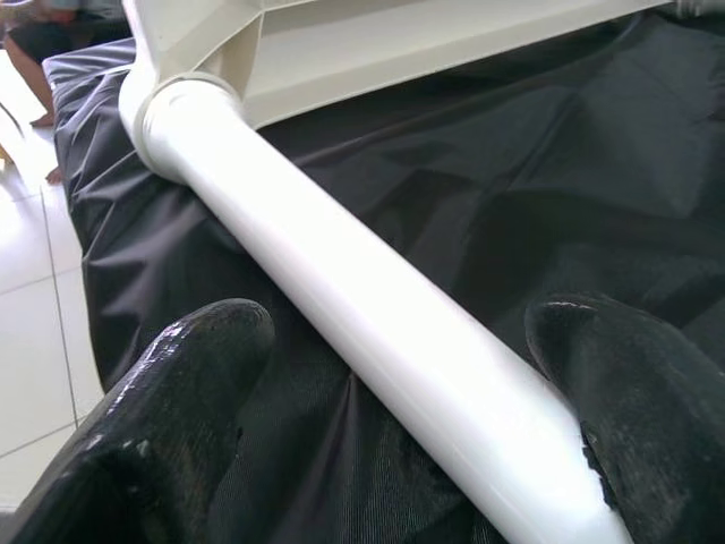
The range from the camera to the spot at 672,434 is 6.2 cm.
The depth of the spot at 142,406 is 6.1 cm.
The distance from the camera to the spot at 373,290 is 12.2 cm.
The spot at 644,468 sits 6.7 cm from the camera.
Between the spot at 198,393 and the spot at 360,91, the one that lies farther from the camera is the spot at 360,91.
